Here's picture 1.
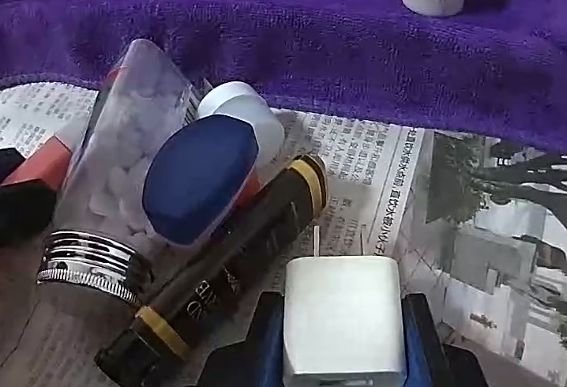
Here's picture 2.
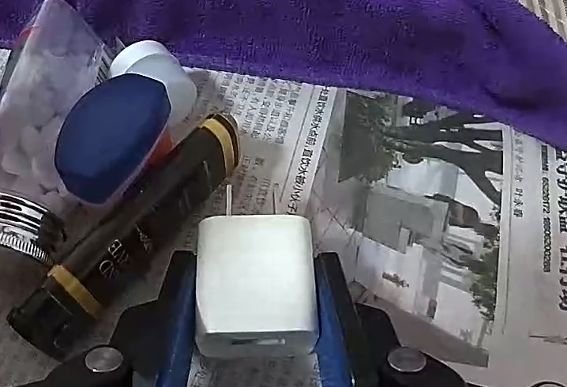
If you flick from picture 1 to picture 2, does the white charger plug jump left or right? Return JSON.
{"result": "left"}
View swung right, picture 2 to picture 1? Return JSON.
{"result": "no"}
